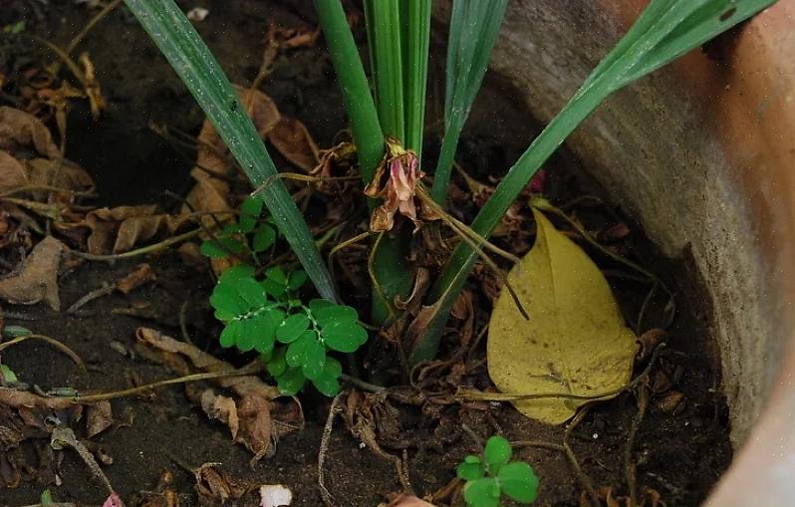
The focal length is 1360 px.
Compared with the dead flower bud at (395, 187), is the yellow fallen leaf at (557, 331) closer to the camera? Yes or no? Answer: no
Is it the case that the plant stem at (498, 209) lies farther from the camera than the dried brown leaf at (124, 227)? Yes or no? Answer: no
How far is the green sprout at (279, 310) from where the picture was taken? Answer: ~47.5cm
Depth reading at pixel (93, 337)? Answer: ~50.1cm
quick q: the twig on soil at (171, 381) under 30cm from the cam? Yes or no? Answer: no
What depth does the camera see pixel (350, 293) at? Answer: ~50.3cm
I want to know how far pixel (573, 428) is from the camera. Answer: ~47.2cm
